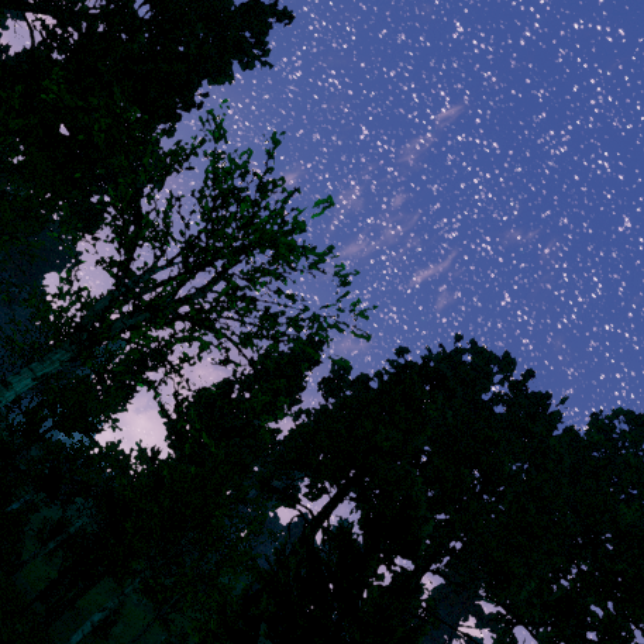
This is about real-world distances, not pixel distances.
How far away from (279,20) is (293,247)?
113ft

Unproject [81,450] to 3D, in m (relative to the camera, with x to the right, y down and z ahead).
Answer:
(-19.96, 10.61, 35.30)

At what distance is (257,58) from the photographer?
147 feet

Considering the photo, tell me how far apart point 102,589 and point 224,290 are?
56.7m

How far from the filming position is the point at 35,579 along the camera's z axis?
44454 millimetres

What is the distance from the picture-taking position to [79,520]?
32.7 m

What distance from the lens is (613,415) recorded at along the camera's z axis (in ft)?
197

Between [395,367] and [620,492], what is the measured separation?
4104 centimetres

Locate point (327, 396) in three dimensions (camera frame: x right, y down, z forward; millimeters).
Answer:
(380, 8278, 49257)

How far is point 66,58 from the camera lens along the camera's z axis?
2999 centimetres

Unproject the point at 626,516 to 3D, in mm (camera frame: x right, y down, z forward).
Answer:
(19243, 12495, 29889)

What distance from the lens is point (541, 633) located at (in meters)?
27.8

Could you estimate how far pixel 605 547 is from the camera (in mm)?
47763

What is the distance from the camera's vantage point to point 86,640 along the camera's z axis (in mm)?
40059

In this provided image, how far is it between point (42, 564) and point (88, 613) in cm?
1137

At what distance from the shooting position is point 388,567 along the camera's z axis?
672 inches
